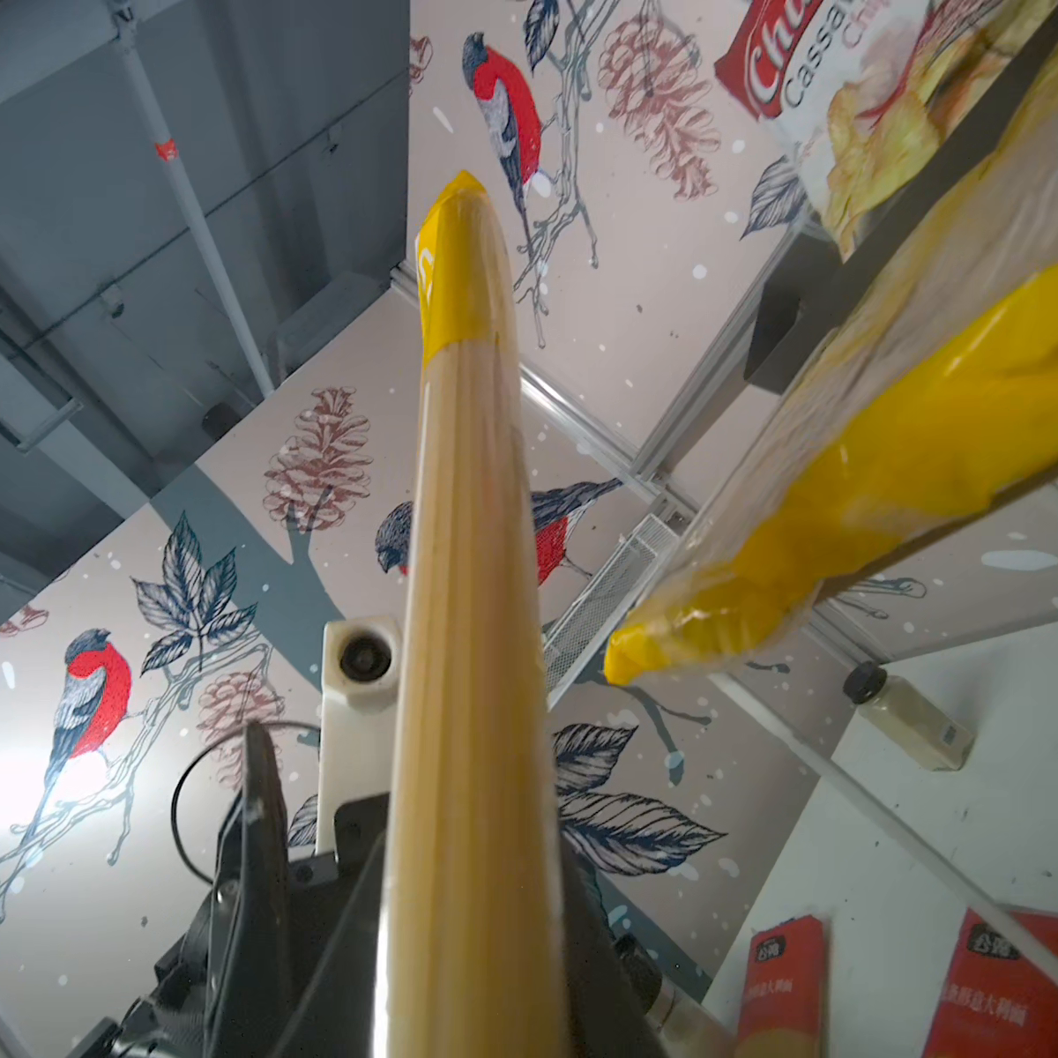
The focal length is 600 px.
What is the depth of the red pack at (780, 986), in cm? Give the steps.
Actual size ≈ 6.9 cm
Edges: (745, 984), (822, 990)
Apparent size = √((822 - 745)² + (990 - 984)²) = 77 px
Distance from the camera = focal length · actual size / apparent size = 600 · 6.9 / 77 = 53.8 cm
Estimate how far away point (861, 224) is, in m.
0.387
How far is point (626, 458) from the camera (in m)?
0.933
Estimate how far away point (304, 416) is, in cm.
95.1
